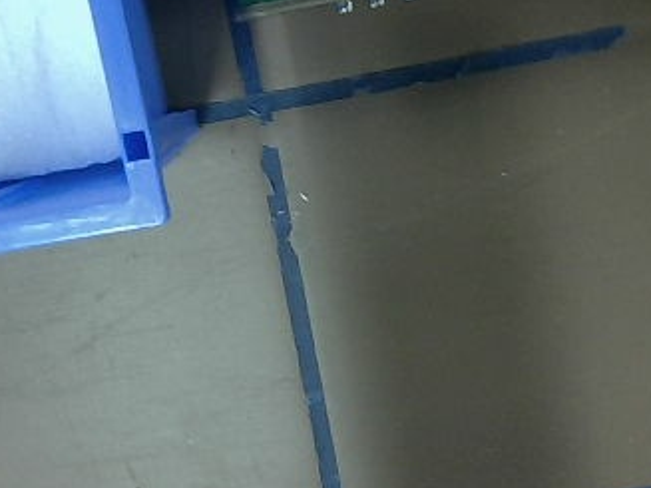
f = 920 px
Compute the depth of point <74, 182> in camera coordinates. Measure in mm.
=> That's 391 millimetres.
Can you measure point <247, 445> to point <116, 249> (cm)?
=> I'd say 12.5 centimetres.
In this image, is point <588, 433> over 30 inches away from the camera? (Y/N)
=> N
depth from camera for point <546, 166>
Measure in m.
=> About 0.467 metres.
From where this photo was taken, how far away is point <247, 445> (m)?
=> Somewhere near 0.494 metres.
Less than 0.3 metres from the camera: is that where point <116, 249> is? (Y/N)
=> N
